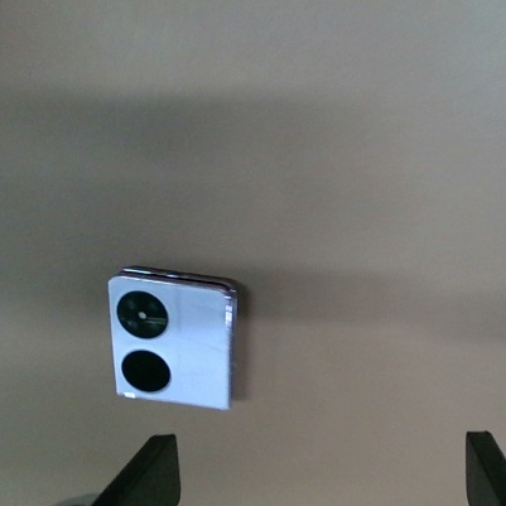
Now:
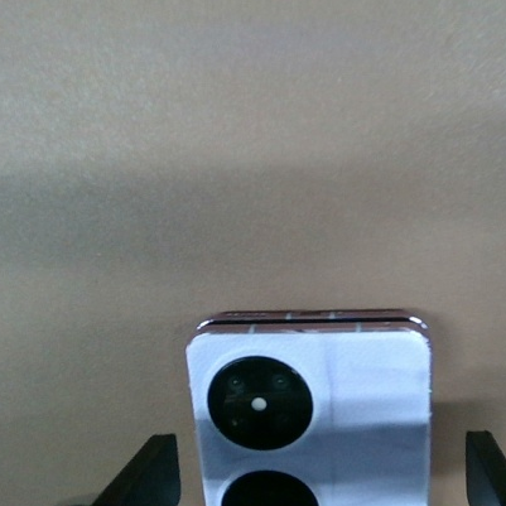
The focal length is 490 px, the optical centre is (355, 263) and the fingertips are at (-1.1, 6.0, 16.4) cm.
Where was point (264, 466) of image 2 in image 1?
[143, 347]
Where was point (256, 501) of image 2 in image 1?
[139, 365]
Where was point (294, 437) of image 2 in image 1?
[158, 334]
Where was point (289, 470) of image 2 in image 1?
[156, 351]
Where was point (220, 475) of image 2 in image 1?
[121, 349]
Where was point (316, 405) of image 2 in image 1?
[170, 320]
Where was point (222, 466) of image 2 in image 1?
[123, 344]
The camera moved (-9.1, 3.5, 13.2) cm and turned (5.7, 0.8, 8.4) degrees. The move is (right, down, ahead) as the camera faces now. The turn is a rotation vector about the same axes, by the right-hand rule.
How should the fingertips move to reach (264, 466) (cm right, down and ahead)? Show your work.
Match in image 1: (143, 347)
Lens distortion: small
With the camera's turn undone = (143, 347) rotated by (-5.7, -0.8, -8.4) degrees = (148, 431)
Disparity in x = 148 - 264 = -116 px
Pixels from centre = 148 - 355 = -207 px
Depth = (focal length · move right - pixels from centre · move ahead) / disparity = (490 · (-9.1) - (-207) · 13.2) / (-116) = (-4459 - (-2732.4)) / (-116) = -1726.6 / (-116) = 14.9 cm
Right of the camera = (x - centre x) · depth / focal length = (264 - 355) · 14.9 / 490 = -2.8 cm
Down from the camera = (y - centre y) · depth / focal length = (466 - 263) · 14.9 / 490 = 6.2 cm
Offset = (right, down, depth) - fingertips = (-2.8, 6.2, 14.9) - (-1.1, 6.0, 16.4) = (-1.7, 0.2, -1.5) cm
Is that point where the fingertips would close? yes
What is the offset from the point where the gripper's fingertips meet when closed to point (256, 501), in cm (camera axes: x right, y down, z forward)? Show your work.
Match in image 1: (139, 365)
Lens distortion: small
With the camera's turn undone = (139, 365) rotated by (-5.7, -0.8, -8.4) degrees = (146, 450)
Disparity in x = 146 - 256 = -110 px
Pixels from centre = 146 - 355 = -209 px
Depth = (focal length · move right - pixels from centre · move ahead) / disparity = (490 · (-9.1) - (-209) · 13.2) / (-110) = (-4459 - (-2758.8)) / (-110) = -1700.2 / (-110) = 15.5 cm
Right of the camera = (x - centre x) · depth / focal length = (256 - 355) · 15.5 / 490 = -3.1 cm
Down from the camera = (y - centre y) · depth / focal length = (501 - 263) · 15.5 / 490 = 7.5 cm
Offset = (right, down, depth) - fingertips = (-3.1, 7.5, 15.5) - (-1.1, 6.0, 16.4) = (-2.0, 1.5, -0.9) cm
Is that point where the fingertips would close? maybe
